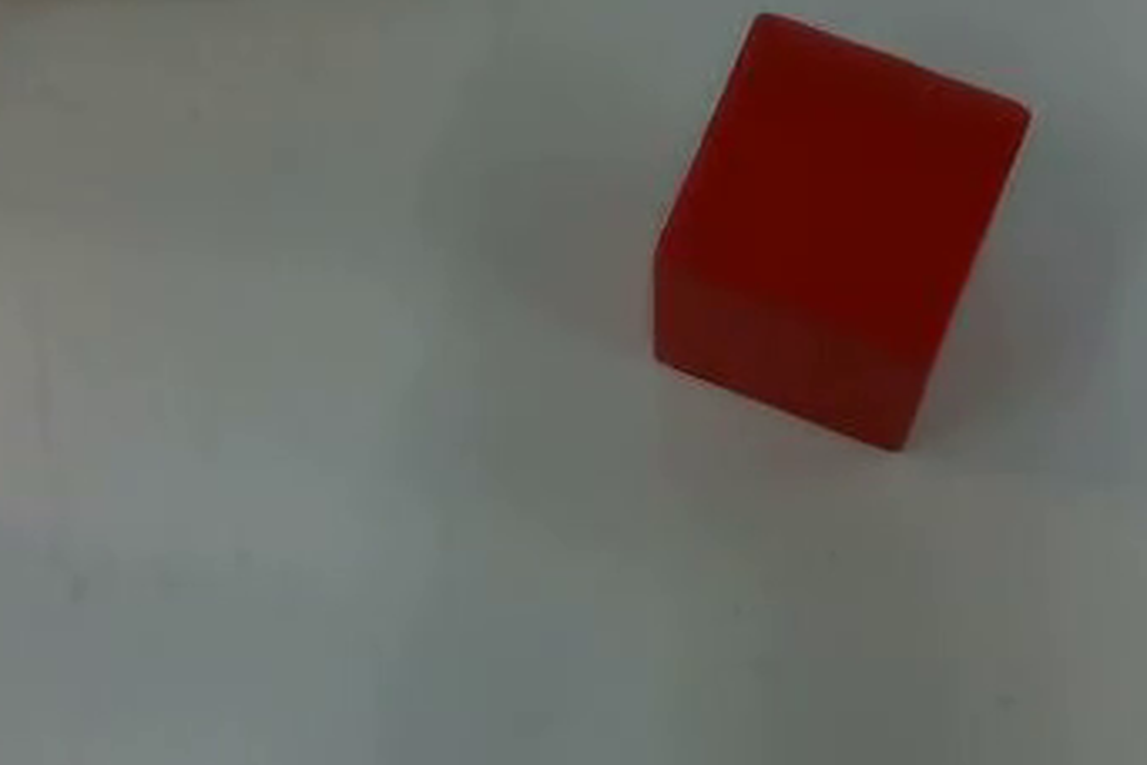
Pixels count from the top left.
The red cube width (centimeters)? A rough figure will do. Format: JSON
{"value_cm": 5}
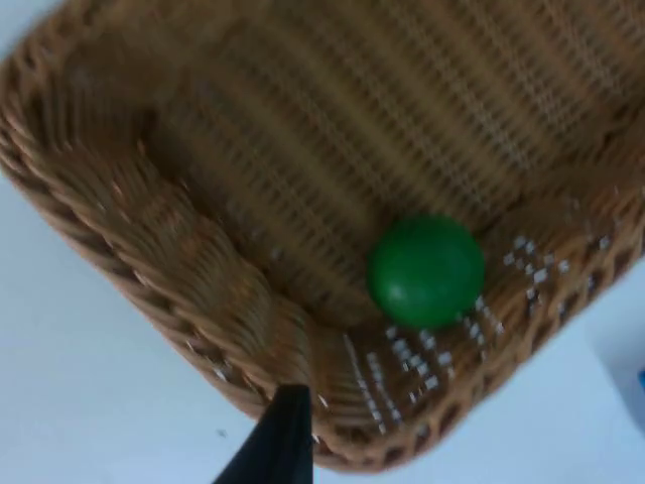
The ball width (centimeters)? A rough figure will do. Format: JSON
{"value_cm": 4}
